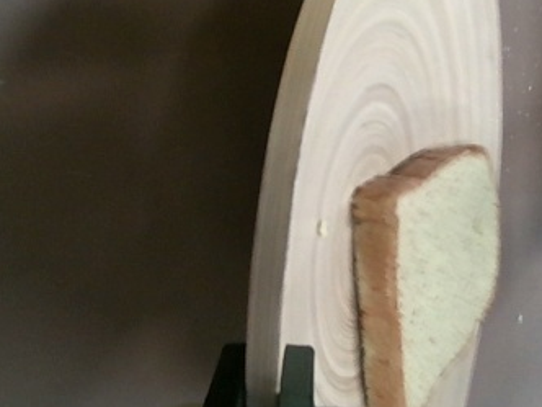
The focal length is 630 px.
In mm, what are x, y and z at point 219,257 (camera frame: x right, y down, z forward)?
(-21, 22, 267)

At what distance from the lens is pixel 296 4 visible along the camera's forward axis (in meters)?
0.28

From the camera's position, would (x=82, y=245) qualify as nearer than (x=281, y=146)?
No

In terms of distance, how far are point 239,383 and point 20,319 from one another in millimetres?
97

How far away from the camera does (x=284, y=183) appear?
146mm

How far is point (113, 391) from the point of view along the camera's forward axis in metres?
0.24

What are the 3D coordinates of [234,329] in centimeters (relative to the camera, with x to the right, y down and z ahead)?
(-1.6, 5.4, 28.0)

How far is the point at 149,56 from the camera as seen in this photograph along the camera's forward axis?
0.23m

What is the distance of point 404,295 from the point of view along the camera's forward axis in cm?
25.5

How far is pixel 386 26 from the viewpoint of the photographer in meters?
0.24

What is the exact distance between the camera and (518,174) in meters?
0.48

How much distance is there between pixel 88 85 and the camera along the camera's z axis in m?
0.21

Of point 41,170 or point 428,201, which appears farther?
point 428,201

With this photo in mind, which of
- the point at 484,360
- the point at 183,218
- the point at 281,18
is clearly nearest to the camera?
the point at 183,218

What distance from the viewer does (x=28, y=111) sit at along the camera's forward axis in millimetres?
200

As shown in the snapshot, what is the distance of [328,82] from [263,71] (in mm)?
68

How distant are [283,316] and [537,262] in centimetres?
45.2

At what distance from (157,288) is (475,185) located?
0.16 m

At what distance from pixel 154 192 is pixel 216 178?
0.100 ft

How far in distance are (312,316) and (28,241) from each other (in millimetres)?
97

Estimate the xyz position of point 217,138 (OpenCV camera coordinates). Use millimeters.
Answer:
(-21, -27, 257)

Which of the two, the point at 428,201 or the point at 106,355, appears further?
the point at 428,201

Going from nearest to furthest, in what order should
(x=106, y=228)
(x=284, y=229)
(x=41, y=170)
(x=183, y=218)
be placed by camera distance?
(x=284, y=229)
(x=41, y=170)
(x=106, y=228)
(x=183, y=218)
